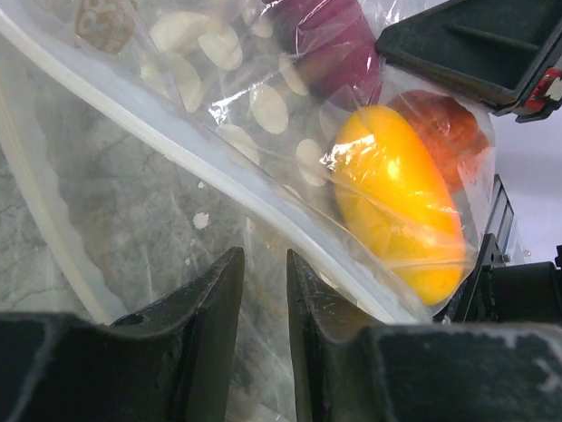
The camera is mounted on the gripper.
The depth of the spot at x=121, y=183 is 12.5cm.
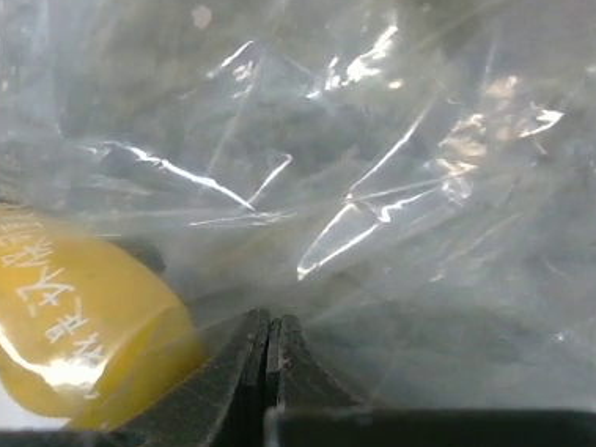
The depth of the spot at x=533, y=315 is 12.2cm.
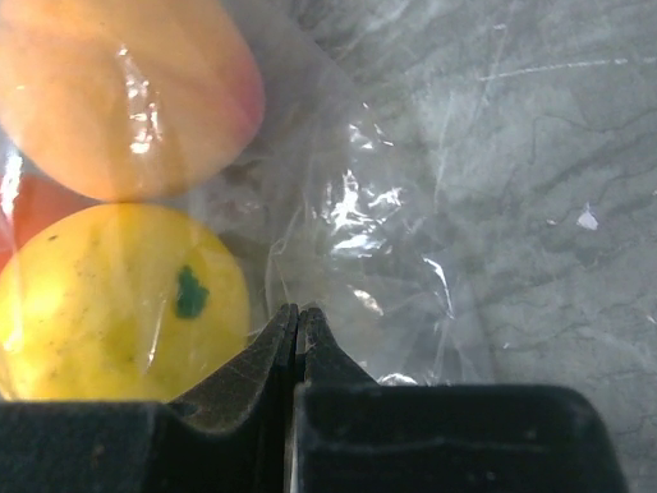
The depth of the spot at x=35, y=417 is 3.3cm.
